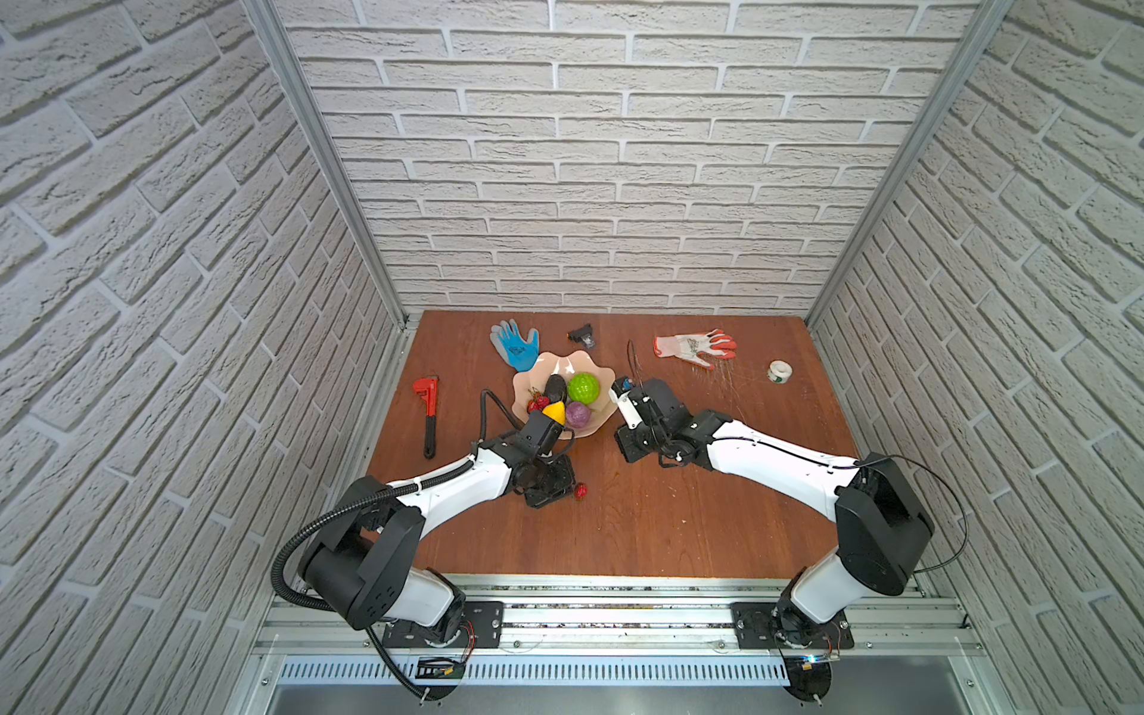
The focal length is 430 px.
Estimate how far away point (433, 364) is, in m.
1.14
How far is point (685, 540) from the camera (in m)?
0.86
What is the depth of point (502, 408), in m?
0.89
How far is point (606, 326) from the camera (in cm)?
123.4
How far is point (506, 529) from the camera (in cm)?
86.4
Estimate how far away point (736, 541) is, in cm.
85.9
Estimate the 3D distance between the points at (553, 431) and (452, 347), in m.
0.56
